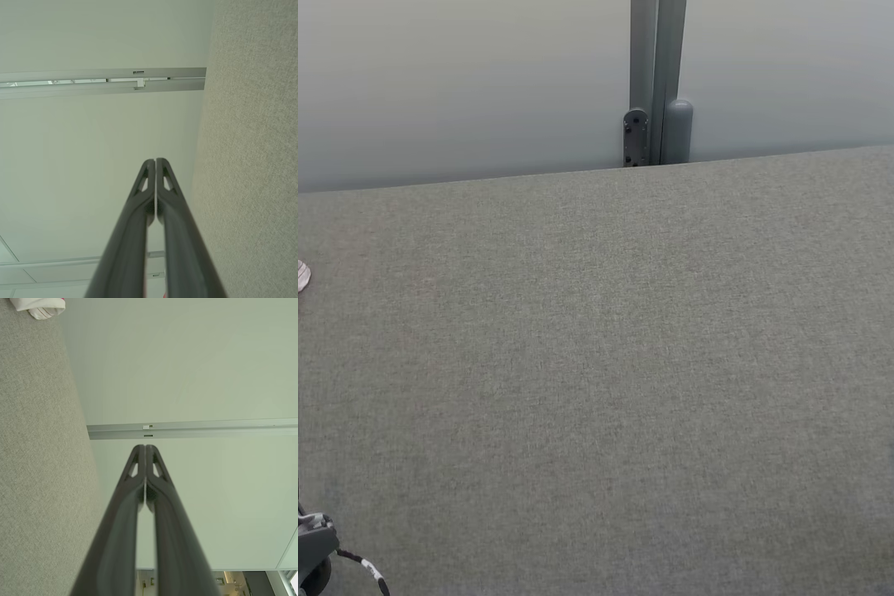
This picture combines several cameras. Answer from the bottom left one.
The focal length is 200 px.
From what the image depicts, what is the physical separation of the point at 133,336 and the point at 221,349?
0.267 m

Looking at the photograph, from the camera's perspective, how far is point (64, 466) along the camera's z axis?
0.989 feet

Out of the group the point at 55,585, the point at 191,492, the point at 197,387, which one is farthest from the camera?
the point at 191,492

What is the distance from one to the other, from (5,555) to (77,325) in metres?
0.612

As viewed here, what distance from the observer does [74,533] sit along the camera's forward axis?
13.04 inches

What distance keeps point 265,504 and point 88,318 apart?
1.046 metres

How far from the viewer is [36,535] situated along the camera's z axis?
229 mm

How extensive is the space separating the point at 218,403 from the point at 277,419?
22.7 cm

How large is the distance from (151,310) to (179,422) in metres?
0.370

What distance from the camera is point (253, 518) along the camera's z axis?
1.022 m

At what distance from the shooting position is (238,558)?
1.179 metres

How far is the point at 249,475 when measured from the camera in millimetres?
876

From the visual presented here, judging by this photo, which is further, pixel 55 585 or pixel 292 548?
pixel 292 548

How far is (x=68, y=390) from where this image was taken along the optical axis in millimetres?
328

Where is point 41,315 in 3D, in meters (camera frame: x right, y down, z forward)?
(-0.135, -0.166, 0.236)

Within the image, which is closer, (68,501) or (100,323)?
(68,501)

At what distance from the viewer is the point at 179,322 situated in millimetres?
564

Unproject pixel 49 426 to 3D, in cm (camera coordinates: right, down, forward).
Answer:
(-13.3, -2.8, 26.2)

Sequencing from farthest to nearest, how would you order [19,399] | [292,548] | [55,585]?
[292,548], [55,585], [19,399]

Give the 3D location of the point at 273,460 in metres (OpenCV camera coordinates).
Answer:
(0.499, 0.055, 0.834)

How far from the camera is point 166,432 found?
0.771 metres

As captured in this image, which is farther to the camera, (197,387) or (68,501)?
(197,387)

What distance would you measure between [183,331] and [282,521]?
0.993 metres
